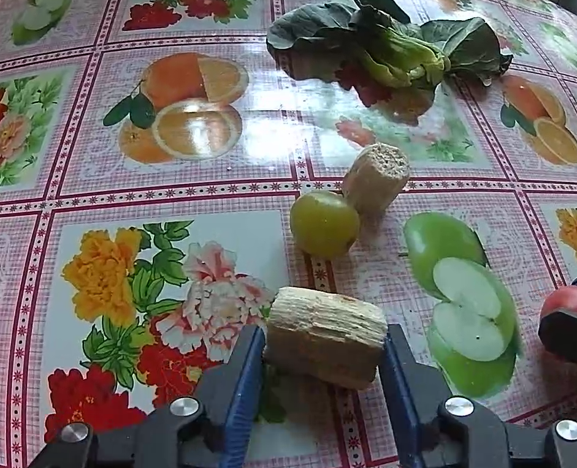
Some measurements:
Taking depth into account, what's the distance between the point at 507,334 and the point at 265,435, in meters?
roughly 0.107 meters

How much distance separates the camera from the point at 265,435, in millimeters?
It's roughly 112 millimeters from the lens.

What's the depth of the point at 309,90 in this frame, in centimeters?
20.7 centimeters, roughly.

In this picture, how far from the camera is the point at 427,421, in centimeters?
It's about 7.1 centimeters away.

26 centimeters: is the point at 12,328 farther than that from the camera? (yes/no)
No

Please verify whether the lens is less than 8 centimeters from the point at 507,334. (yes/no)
No

